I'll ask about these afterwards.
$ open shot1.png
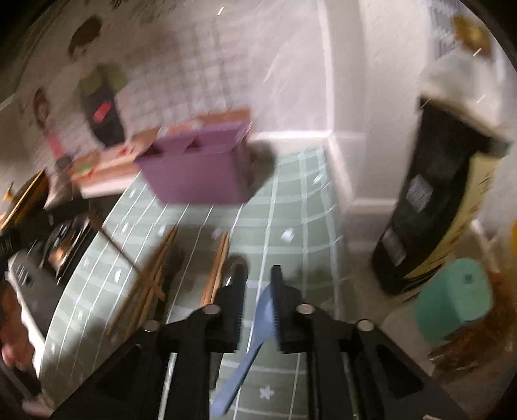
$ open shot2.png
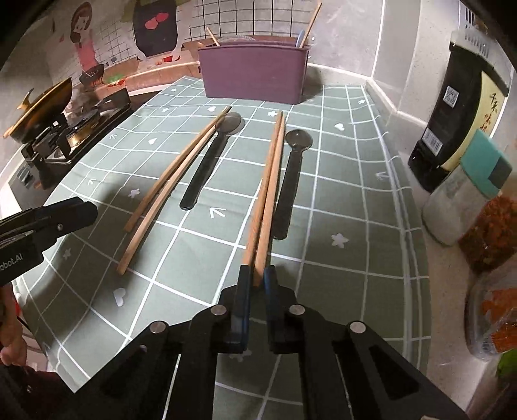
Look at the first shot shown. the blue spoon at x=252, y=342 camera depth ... 165 mm
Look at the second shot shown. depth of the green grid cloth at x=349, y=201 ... 168 mm
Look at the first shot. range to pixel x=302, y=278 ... 211 mm
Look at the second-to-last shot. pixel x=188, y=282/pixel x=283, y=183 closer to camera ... pixel x=188, y=282
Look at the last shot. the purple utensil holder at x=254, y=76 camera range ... 265 mm
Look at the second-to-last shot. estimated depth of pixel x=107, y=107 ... 334 mm
